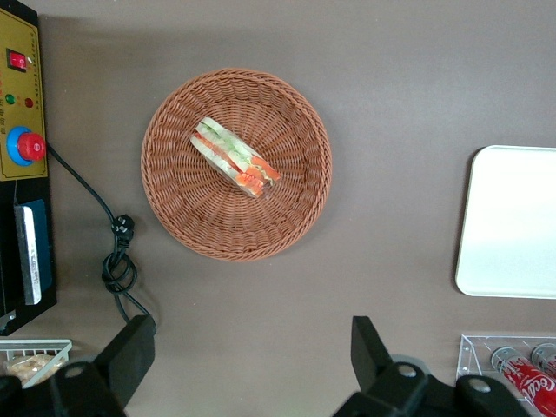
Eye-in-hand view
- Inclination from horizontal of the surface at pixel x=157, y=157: 62 deg
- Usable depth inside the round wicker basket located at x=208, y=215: 1.7 inches
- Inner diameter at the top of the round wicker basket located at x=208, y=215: 10.7 inches
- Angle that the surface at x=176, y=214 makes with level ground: 57 deg
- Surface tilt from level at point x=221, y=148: 48 deg
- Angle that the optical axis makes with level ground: 80 deg
